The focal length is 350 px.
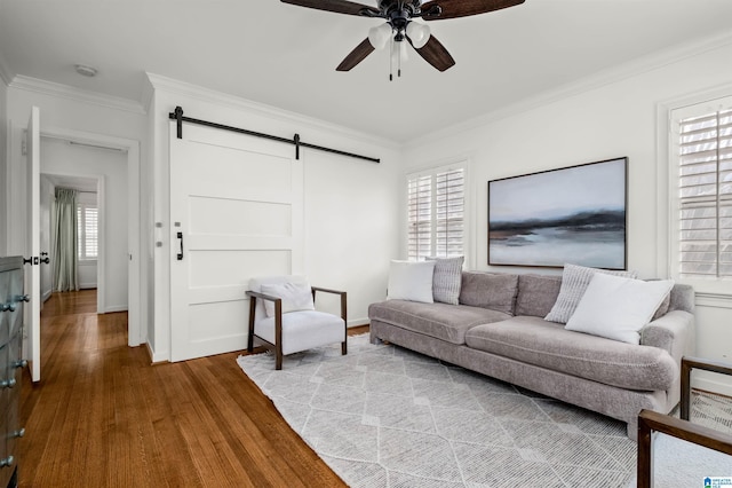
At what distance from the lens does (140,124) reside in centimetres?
368

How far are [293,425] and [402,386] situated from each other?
0.90 metres

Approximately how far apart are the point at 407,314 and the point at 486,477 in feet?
5.58

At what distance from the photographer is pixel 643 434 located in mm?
982

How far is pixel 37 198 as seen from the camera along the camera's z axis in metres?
2.69

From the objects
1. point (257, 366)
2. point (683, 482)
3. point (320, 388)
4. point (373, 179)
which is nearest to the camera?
point (683, 482)

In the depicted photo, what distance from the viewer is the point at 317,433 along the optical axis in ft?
6.45

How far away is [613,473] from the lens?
63.5 inches

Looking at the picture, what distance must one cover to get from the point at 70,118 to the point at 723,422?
18.4 ft

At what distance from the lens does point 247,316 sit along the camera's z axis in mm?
3590

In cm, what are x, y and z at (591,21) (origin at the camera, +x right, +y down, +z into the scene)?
(150, -148, 230)

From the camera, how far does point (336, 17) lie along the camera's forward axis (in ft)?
7.48

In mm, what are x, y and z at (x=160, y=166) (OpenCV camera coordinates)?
(-1878, -706, 3166)

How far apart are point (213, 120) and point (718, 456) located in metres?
3.97

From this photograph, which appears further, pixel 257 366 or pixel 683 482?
pixel 257 366

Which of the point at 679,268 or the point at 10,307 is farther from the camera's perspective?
the point at 679,268

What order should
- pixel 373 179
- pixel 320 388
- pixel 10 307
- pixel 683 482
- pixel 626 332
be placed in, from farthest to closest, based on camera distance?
pixel 373 179 > pixel 320 388 > pixel 626 332 > pixel 10 307 > pixel 683 482

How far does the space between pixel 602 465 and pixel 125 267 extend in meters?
6.67

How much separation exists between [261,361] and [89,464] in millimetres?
1517

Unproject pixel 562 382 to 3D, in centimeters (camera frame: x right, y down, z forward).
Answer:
(122, 86, 216)

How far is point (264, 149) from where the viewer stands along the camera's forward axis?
3723 millimetres

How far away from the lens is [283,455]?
1780 mm

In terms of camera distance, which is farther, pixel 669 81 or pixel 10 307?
pixel 669 81
